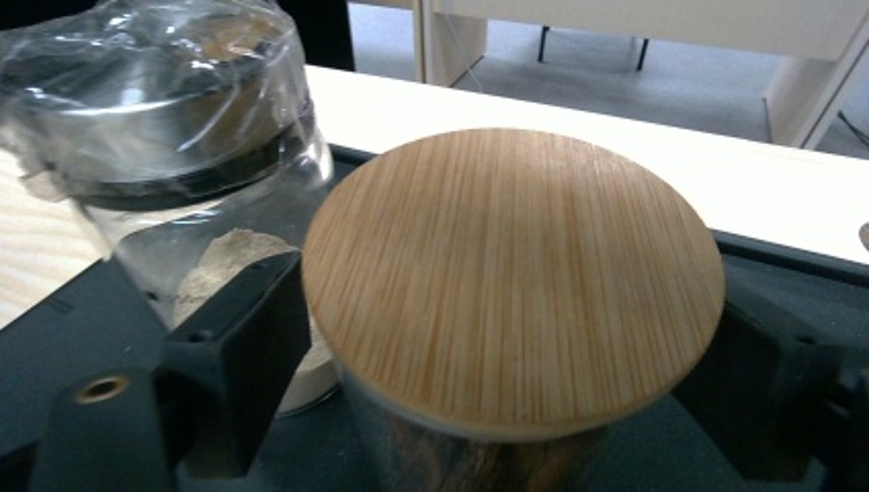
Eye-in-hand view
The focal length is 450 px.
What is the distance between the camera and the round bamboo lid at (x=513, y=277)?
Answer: 6.0 centimetres
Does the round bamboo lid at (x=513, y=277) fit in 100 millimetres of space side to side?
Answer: Yes
